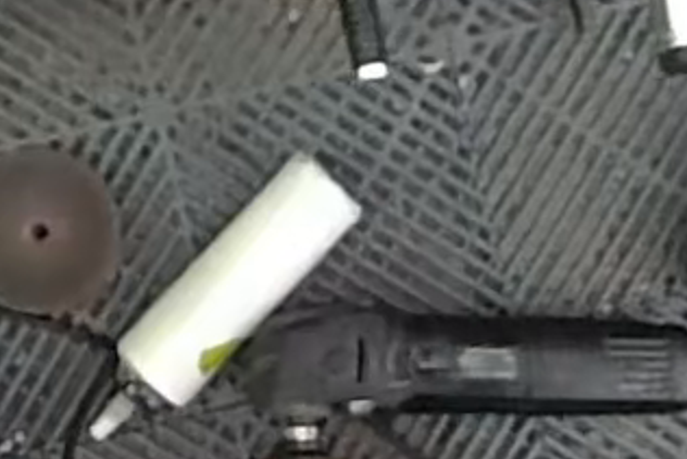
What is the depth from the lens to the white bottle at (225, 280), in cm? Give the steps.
Edges: (334, 178), (92, 438)
Physical size across the line of sight: about 22.7 cm
Size in pixels = sqrt((334 - 92)^2 + (438 - 178)^2) = 355 px
Focal length: about 1360 px
Depth = focal length * physical size / size in pixels = 1360 * 22.7 / 355 = 87.0 cm
